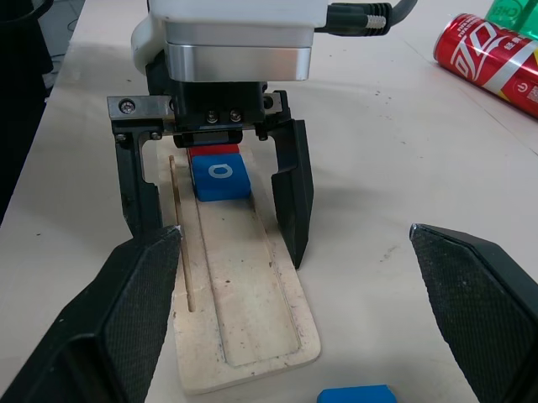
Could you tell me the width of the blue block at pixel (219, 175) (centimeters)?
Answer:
Around 3.1 cm across.
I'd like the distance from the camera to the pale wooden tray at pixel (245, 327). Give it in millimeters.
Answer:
Roughly 143 mm from the viewpoint.
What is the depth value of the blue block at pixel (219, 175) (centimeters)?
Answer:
It's 19.2 cm away.
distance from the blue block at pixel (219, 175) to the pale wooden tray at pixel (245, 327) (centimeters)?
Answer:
It comes to 8.7 cm.
